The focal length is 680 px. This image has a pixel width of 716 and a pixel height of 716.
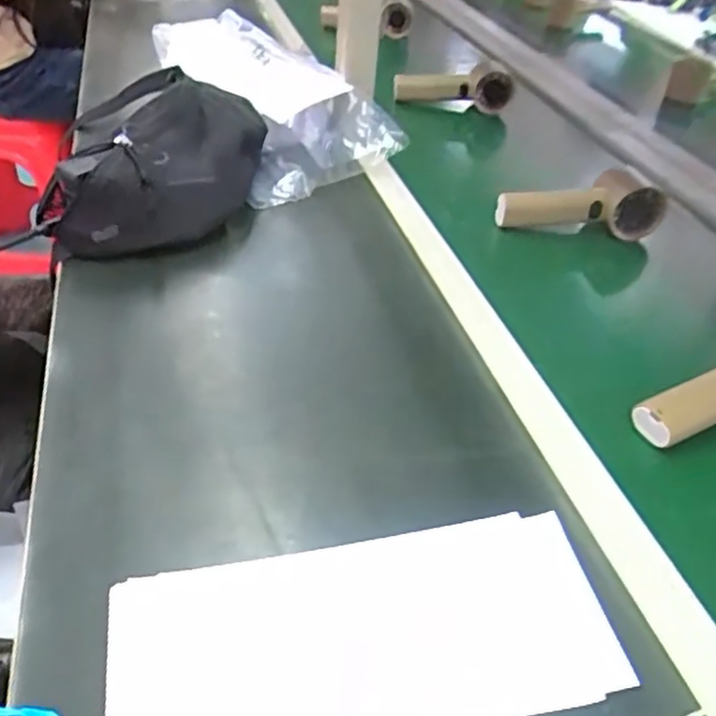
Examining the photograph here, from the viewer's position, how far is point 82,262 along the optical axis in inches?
23.15

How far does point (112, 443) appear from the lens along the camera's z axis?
1.431 ft

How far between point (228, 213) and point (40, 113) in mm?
995

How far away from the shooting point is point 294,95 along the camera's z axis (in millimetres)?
806

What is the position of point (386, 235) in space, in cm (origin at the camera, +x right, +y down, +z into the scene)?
(2.6, -11.2, 62.6)

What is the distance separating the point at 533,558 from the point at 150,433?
0.829 ft

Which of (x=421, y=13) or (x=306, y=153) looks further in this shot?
(x=421, y=13)

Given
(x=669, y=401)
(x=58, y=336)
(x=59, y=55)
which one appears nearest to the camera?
(x=669, y=401)

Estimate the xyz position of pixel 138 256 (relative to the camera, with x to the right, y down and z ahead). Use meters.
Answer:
(-0.195, -0.090, 0.605)

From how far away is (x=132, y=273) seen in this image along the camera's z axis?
589 mm

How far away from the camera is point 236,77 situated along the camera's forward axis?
839 mm

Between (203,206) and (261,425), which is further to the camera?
(203,206)

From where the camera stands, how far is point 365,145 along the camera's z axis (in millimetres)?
727

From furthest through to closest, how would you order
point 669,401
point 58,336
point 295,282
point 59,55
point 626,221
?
point 59,55 → point 626,221 → point 295,282 → point 58,336 → point 669,401

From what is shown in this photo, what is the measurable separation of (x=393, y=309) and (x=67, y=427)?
0.254 metres

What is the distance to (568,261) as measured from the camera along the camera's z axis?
2.234ft

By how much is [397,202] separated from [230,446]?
0.350 metres

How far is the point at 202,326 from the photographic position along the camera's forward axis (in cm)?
53.4

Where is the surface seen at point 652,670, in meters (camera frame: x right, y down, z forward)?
(0.141, 0.149, 0.326)

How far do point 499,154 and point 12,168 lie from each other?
132.2cm

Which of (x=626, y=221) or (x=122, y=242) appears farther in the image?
(x=626, y=221)

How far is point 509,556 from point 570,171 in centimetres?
72.7

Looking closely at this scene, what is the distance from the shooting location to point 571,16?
1370mm
